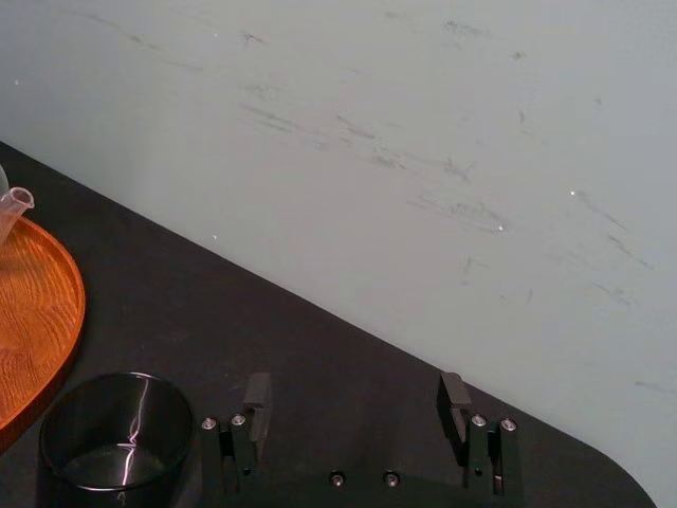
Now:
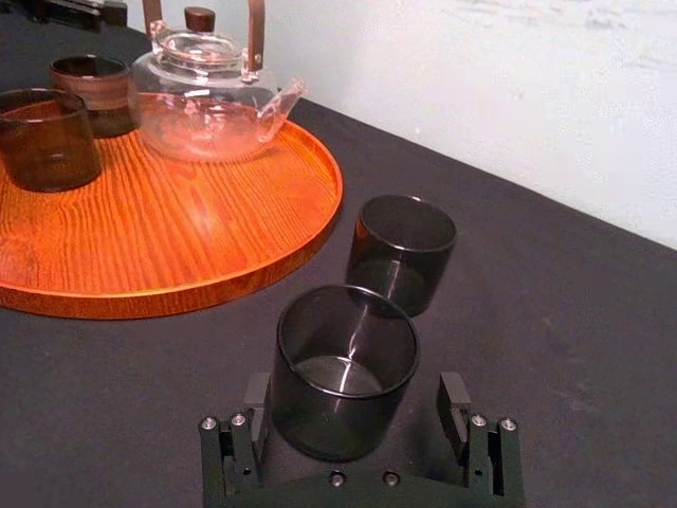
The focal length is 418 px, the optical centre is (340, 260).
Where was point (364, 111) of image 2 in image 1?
[156, 208]
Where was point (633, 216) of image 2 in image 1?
[423, 340]
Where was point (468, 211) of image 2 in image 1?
[254, 346]
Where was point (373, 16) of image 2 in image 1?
[165, 110]
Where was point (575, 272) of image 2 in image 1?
[362, 422]
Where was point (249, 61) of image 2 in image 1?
out of view
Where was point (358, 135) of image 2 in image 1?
[141, 240]
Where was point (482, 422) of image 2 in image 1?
on the gripper
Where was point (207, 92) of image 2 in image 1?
out of view
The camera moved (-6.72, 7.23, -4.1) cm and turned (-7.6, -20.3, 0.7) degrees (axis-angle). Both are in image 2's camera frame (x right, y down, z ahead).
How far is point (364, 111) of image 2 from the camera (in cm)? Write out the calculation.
Same point in image 1: (156, 208)
Lens distortion: small
With the camera's turn undone = (156, 208) rotated by (7.6, 20.3, -0.7) degrees = (312, 158)
Disparity in x = 312 − 364 = -52 px
Pixels from centre = 312 − 340 = -28 px
Depth = (focal length × move right − pixels from centre × move ahead) / disparity = (418 × (-6.72) − (-28) × (-4.1)) / (-52) = (-2808.96 − 114.8) / (-52) = -2923.76 / (-52) = 56.2 cm
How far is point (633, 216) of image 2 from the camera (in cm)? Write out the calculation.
Same point in image 1: (423, 340)
Lens distortion: small
With the camera's turn undone = (423, 340) rotated by (7.6, 20.3, -0.7) degrees = (594, 288)
Disparity in y = 288 − 216 = 72 px
Pixels from centre = 288 − 260 = 28 px
Depth = (focal length × move down − pixels from centre × move ahead) / disparity = (418 × 7.23 − 28 × (-4.1)) / 72 = (3022.14 − (-114.8)) / 72 = 3136.94 / 72 = 43.6 cm
